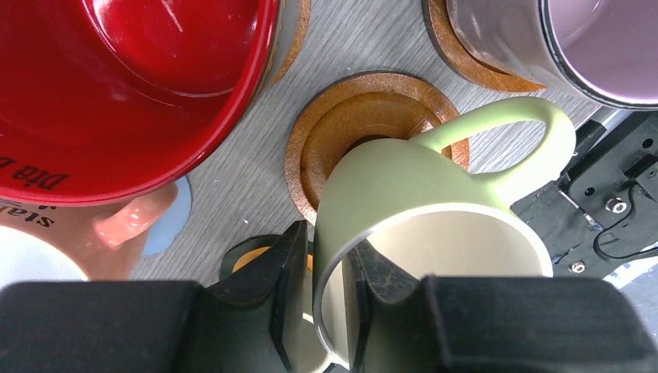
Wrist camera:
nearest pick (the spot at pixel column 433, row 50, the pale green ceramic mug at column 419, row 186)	The pale green ceramic mug at column 419, row 186.
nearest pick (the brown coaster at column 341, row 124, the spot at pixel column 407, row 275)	The spot at pixel column 407, row 275.
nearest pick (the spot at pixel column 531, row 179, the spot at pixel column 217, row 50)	The spot at pixel column 531, row 179.
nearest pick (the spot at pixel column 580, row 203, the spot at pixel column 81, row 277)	The spot at pixel column 81, row 277.
